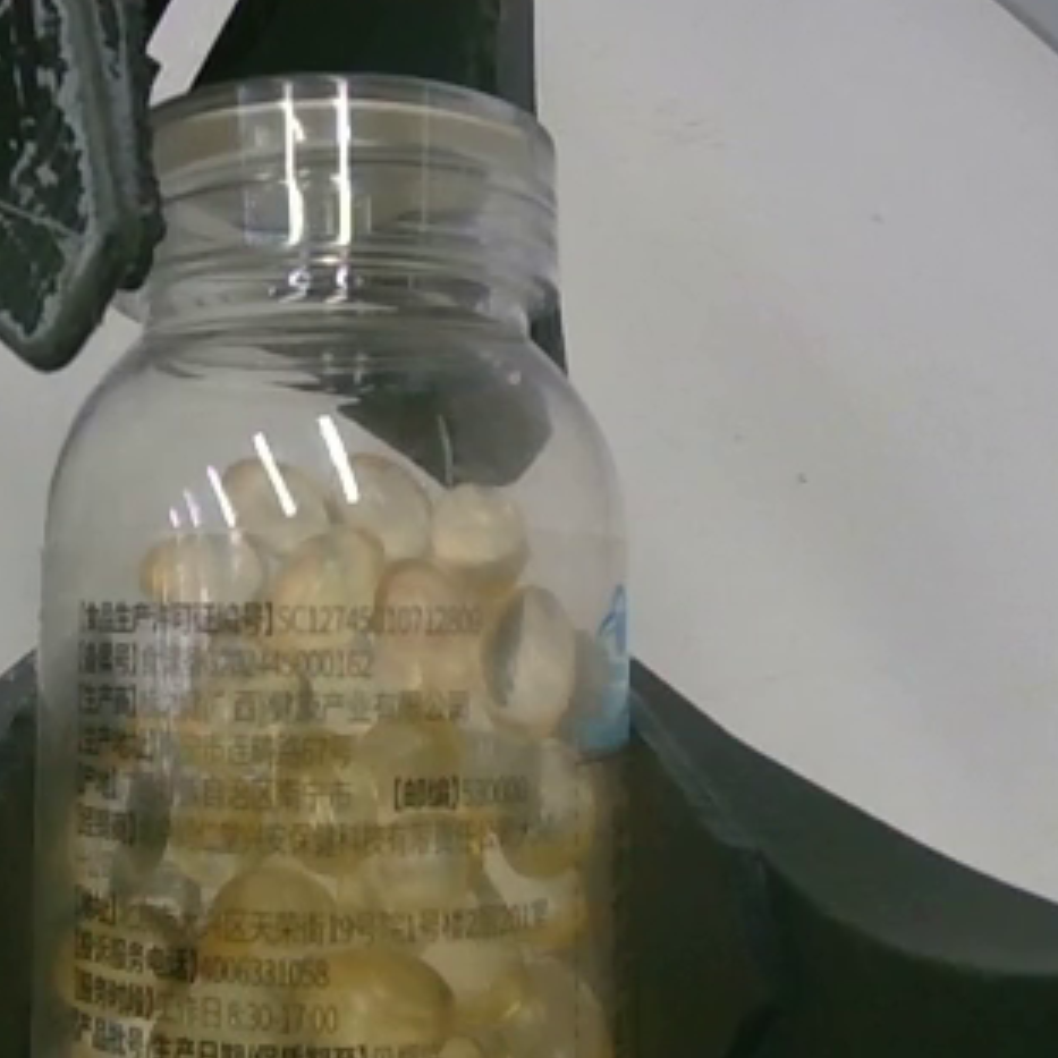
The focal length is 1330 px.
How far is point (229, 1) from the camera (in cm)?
69.7
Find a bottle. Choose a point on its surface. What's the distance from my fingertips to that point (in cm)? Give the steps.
Where the fingertips would meet: pixel (336, 660), depth ≈ 14.9 cm
Bottle: pixel (324, 797), depth ≈ 9.1 cm
Ahead = object depth - fingertip depth = 9.1 - 14.9 = -5.8 cm
Right of the fingertips ≈ 0.0 cm
Down from the fingertips ≈ 0.3 cm
Total distance = √(ahead² + right² + down²) = √((-5.8)² + 0.0² + 0.3²) = 5.8 cm
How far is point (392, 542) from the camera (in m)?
0.10
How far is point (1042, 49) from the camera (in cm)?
71.1
